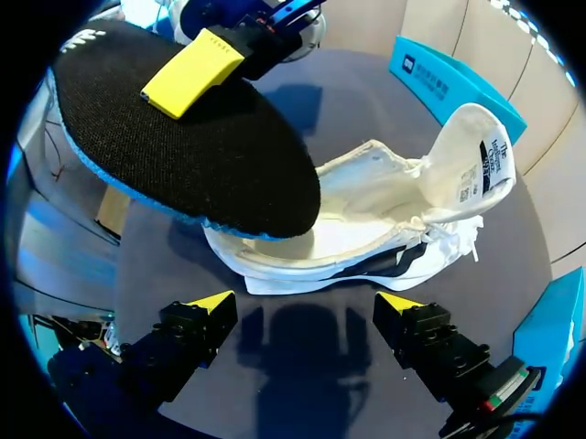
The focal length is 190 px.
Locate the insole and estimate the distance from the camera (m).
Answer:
(183, 146), 0.050 m

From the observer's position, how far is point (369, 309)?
0.180 metres

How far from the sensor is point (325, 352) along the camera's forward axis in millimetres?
163

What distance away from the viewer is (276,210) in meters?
0.080

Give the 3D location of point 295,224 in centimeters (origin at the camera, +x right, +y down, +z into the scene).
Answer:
(-0.5, 0.0, 9.0)

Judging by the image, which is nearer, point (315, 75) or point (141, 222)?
point (141, 222)

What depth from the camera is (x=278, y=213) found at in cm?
8.1

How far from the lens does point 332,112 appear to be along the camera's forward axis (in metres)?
0.309

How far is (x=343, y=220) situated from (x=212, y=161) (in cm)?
15.3

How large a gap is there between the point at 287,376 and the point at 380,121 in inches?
16.16

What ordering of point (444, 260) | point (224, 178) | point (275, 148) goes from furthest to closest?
1. point (444, 260)
2. point (275, 148)
3. point (224, 178)

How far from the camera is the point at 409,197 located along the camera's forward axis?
15.2 centimetres

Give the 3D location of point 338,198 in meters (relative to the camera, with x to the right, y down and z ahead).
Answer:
(0.028, -0.024, 0.167)

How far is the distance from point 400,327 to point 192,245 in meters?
0.228

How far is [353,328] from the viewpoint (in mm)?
173

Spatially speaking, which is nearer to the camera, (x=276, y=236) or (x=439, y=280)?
(x=276, y=236)

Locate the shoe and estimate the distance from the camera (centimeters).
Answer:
[374, 216], 19.2 centimeters

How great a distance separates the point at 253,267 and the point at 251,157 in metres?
0.071

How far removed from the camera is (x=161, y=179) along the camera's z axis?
0.043 m
